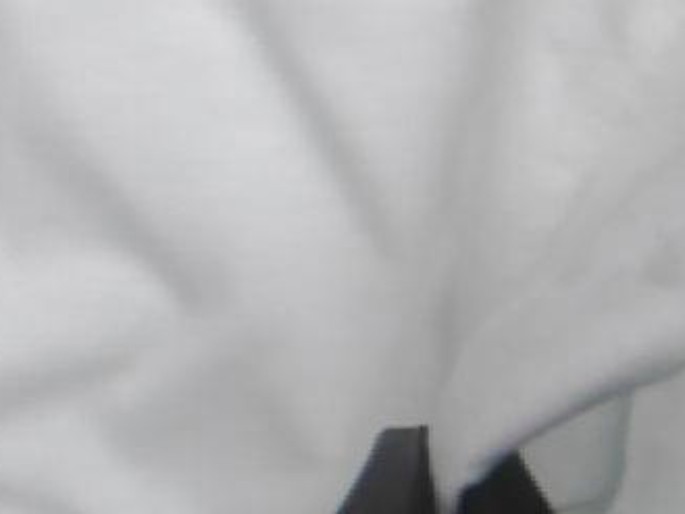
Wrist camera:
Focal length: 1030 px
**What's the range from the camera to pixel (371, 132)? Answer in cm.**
16.9

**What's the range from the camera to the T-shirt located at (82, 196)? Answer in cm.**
19.2

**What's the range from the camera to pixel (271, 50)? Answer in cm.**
17.3

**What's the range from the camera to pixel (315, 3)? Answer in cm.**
16.6

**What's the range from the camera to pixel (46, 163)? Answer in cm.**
19.3

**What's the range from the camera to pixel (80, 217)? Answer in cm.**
19.3

